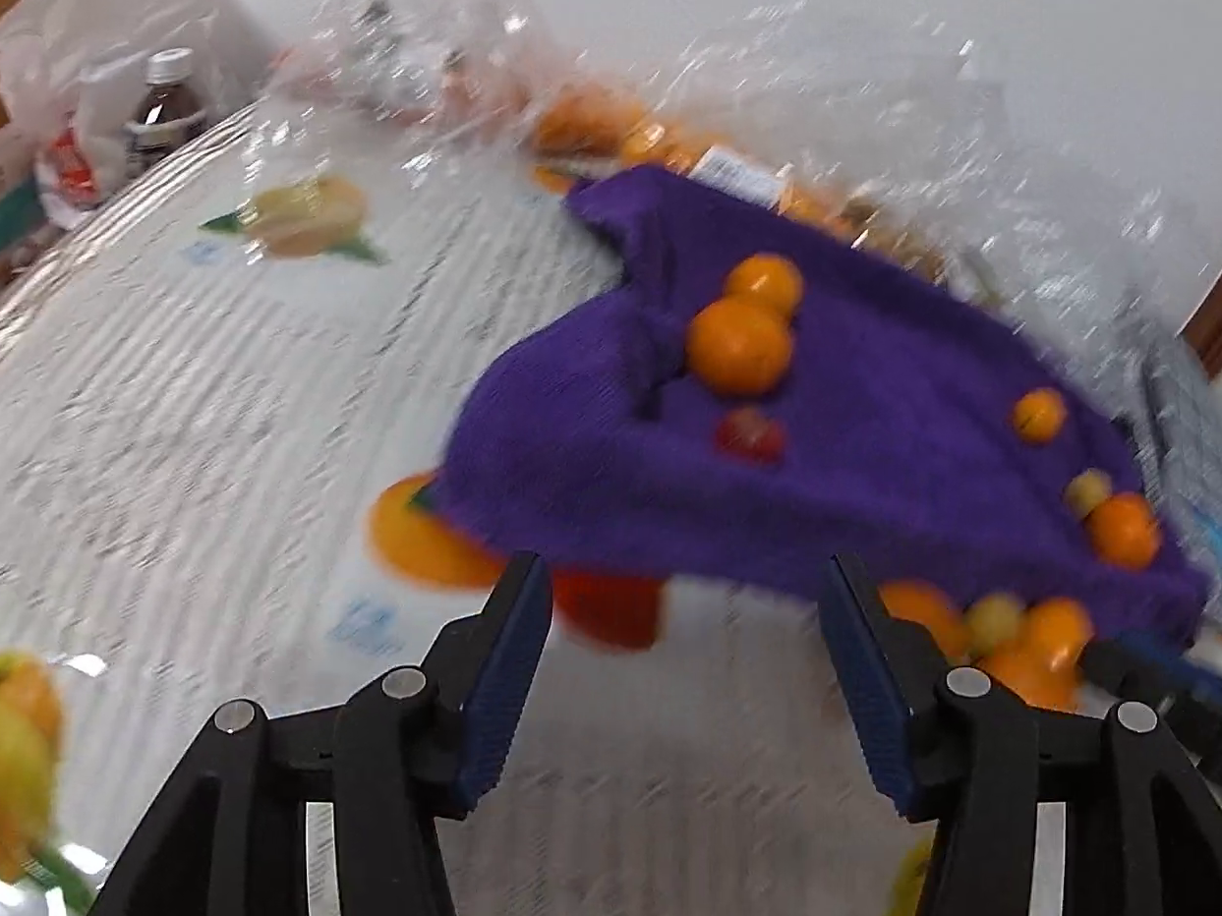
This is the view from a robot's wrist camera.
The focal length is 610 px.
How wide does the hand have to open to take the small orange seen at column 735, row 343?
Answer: The small orange seen at column 735, row 343 has a width of 39 mm.
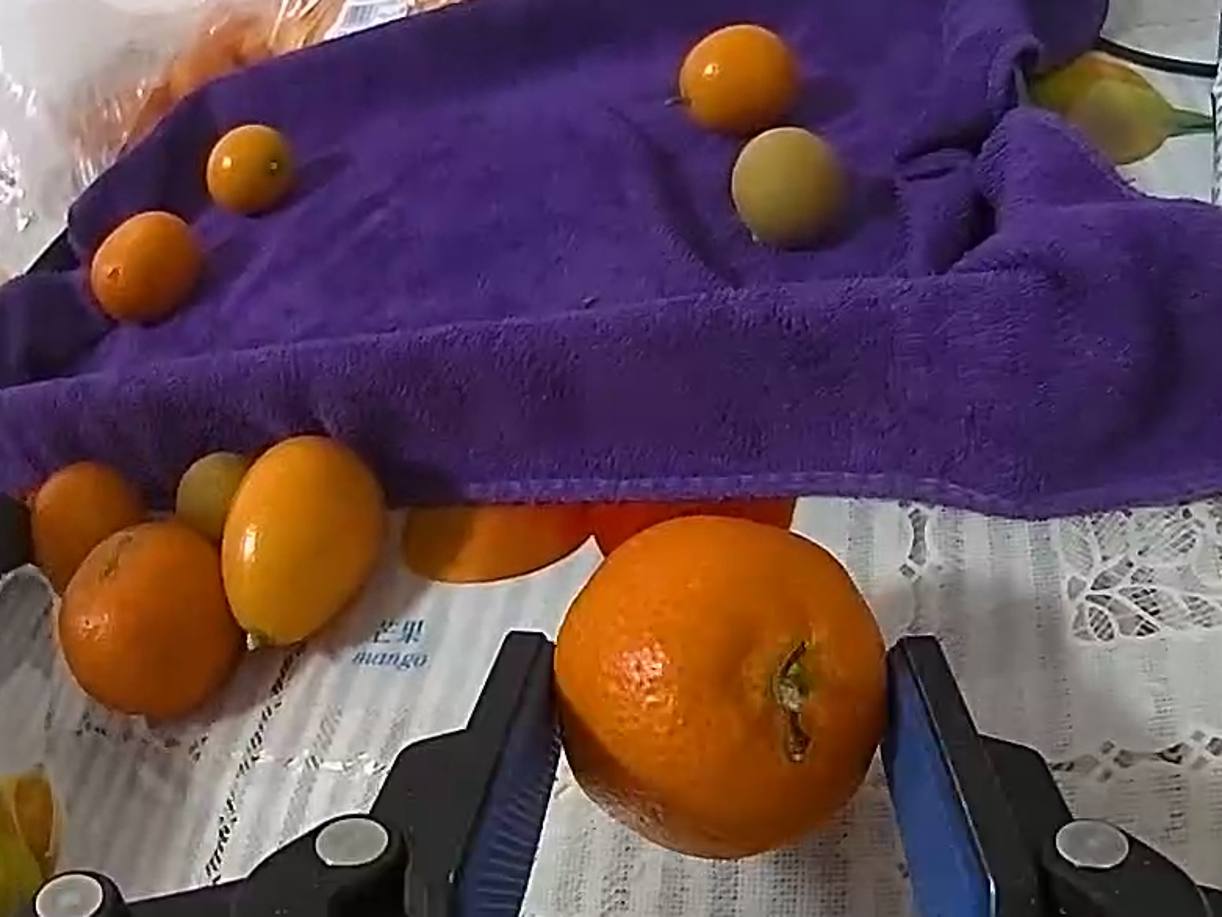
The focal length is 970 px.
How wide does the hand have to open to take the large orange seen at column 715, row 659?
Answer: The large orange seen at column 715, row 659 has a width of 37 mm.
